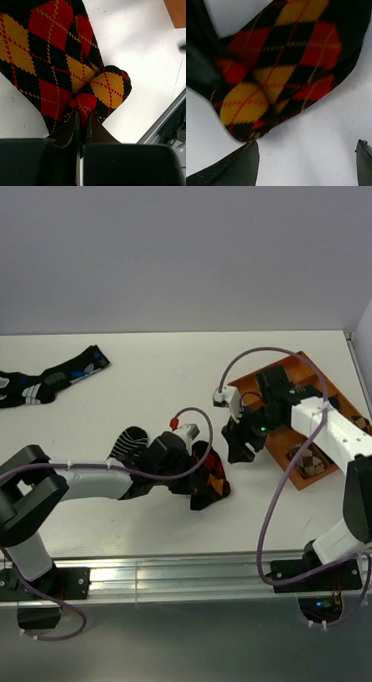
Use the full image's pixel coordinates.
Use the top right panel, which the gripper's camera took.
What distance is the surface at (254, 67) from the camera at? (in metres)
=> About 0.235 metres
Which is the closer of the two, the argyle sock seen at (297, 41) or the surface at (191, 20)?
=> The surface at (191, 20)
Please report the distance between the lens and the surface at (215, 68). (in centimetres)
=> About 20.5 centimetres
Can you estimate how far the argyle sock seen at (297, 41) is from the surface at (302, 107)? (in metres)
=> About 0.054 metres
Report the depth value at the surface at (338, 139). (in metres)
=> About 0.232 metres
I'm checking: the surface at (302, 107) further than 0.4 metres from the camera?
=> No
